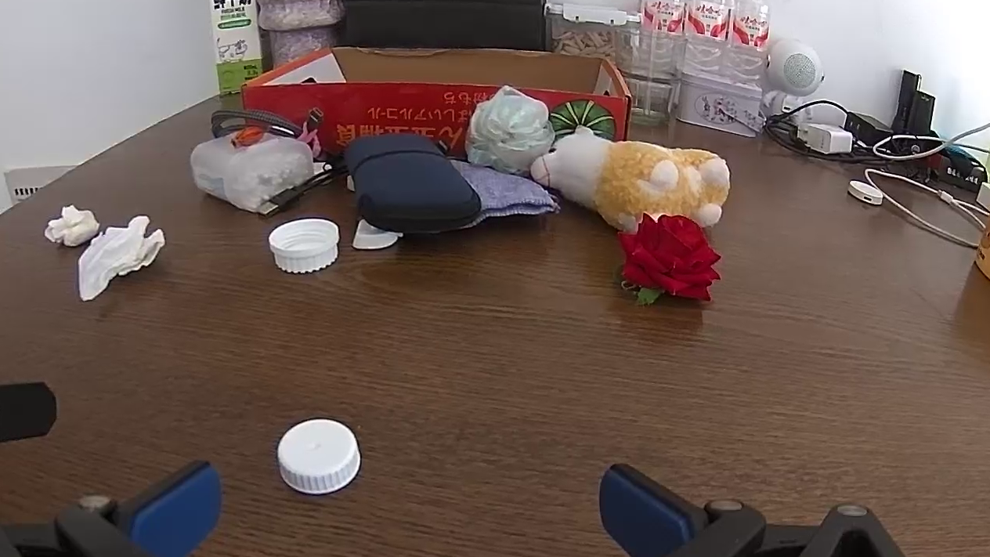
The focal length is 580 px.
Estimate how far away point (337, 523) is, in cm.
18.9
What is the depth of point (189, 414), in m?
0.23
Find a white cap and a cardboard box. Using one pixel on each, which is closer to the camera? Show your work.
White cap: pixel (321, 458), depth ~ 20.1 cm
Cardboard box: pixel (364, 91), depth ~ 43.9 cm
Depths: 20.1 < 43.9
Closer: white cap
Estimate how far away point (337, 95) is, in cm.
44.5
